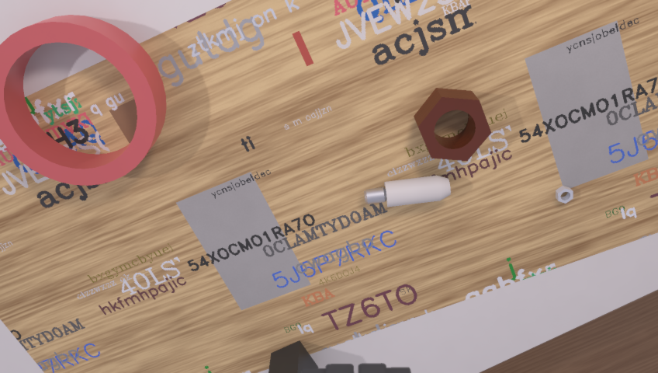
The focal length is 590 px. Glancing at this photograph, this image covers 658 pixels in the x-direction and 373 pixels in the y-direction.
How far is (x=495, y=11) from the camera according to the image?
34.5 centimetres

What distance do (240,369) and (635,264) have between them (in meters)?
0.299

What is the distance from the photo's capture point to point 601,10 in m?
0.345

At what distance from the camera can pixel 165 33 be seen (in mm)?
350

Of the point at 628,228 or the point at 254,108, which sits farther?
the point at 628,228

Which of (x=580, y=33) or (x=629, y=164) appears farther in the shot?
(x=629, y=164)

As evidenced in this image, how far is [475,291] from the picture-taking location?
1.402ft

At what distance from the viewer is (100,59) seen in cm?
35.7

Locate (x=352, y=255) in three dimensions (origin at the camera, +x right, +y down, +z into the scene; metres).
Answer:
(0.017, 0.048, 0.414)

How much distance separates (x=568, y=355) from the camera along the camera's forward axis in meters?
1.589

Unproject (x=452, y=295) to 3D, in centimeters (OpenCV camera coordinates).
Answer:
(8.9, 7.9, 42.9)

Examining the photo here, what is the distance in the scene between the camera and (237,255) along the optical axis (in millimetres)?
414

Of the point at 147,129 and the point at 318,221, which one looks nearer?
the point at 147,129

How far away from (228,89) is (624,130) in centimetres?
25.0

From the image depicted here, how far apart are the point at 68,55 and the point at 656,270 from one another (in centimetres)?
41.7

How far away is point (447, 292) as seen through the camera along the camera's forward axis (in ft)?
1.404

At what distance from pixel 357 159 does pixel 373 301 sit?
11.2 centimetres
